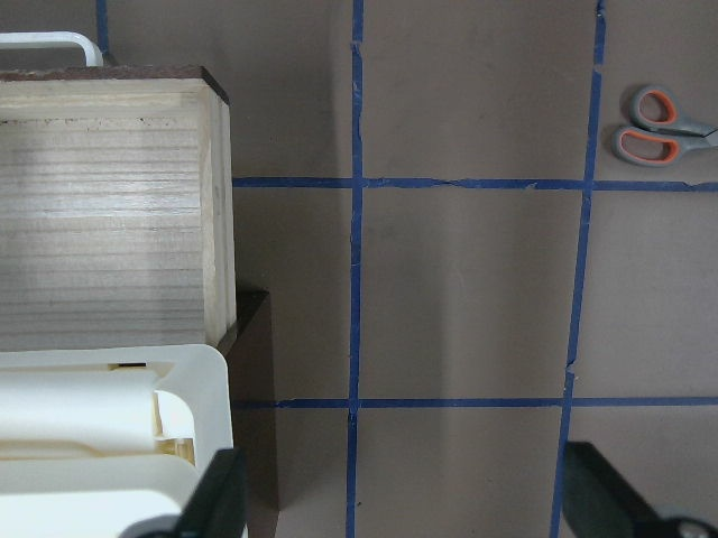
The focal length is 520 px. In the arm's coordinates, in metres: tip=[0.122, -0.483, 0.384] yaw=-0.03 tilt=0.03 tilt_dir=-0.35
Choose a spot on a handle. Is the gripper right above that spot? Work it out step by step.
Handle: at (16, 39)
Where the gripper would land: (361, 279)
Gap right in the image ≈ -0.244 m
Gap up in the image ≈ 0.201 m
Image right, in the arm's axes = (cos(yaw), sin(yaw)) = (cos(-0.03), sin(-0.03)) = (1.000, -0.030)
Image up, in the arm's axes = (-sin(yaw), cos(yaw)) = (0.030, 1.000)
Move = gap right * image right + gap up * image up = -0.244 * (1.000, -0.030) + 0.201 * (0.030, 1.000) = (-0.238, 0.208) m
New position = tip + move = (0.122, -0.483) + (-0.238, 0.208) = (-0.116, -0.275) m
Distance to move = sqrt((-0.238)^2 + 0.208^2) = 0.316 m
Lined up (within 0.02 m)? 0.316 >= 0.02, so no
